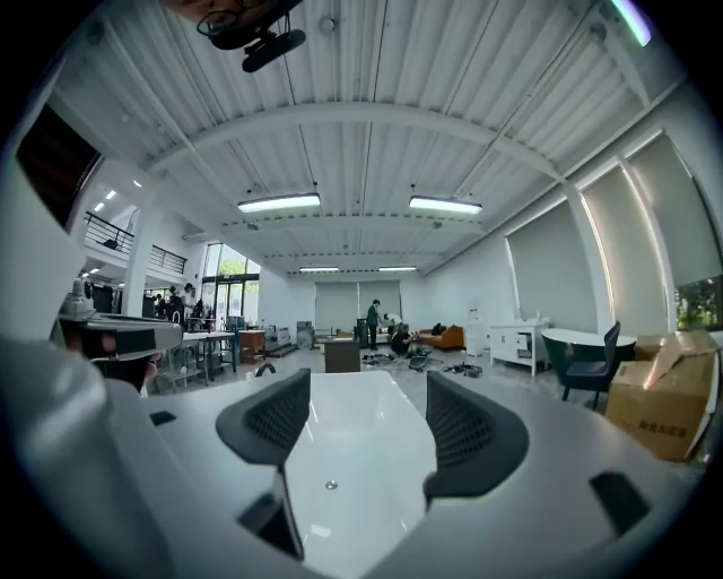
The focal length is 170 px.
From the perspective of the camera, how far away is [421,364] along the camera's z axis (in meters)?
3.19

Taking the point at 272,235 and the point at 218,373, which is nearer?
the point at 218,373

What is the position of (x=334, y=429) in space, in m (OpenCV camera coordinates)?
(-0.250, 1.153, 1.168)

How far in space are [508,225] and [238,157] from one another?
475.7 centimetres

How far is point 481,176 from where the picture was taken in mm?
1952

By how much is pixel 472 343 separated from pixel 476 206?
3.11m

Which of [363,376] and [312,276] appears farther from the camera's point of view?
[312,276]

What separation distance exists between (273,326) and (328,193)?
5.34 meters

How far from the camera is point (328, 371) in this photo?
215.6cm

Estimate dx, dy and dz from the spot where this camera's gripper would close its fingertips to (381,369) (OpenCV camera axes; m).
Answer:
(0.332, 1.557, 3.153)

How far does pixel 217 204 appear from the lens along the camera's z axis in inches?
84.94

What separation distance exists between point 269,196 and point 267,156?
2.546 feet

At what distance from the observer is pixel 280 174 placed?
189.7cm

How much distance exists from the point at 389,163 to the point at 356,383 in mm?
2518

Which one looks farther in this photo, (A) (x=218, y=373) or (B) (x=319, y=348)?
(B) (x=319, y=348)

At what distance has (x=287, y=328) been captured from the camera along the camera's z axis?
19.627ft

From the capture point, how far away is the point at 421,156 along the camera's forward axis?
1741mm

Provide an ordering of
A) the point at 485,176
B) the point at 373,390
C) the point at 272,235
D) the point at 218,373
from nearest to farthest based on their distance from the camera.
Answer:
1. the point at 373,390
2. the point at 485,176
3. the point at 218,373
4. the point at 272,235

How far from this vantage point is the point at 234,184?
187.3cm

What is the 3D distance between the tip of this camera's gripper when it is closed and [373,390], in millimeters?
1510

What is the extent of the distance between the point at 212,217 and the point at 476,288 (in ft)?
19.86

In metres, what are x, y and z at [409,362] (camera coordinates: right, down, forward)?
(1.015, 1.666, 3.668)

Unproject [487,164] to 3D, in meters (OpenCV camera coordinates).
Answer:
(1.667, -1.709, 1.710)

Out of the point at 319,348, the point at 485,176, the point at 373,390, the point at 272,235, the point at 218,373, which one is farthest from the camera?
the point at 319,348

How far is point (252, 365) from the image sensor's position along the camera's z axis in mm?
3301

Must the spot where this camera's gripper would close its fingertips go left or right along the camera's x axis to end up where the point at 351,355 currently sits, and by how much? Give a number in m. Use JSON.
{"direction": "left", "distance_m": 0.173}

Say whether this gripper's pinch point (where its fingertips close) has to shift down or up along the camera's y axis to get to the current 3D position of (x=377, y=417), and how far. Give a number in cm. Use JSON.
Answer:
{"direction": "down", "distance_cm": 102.6}
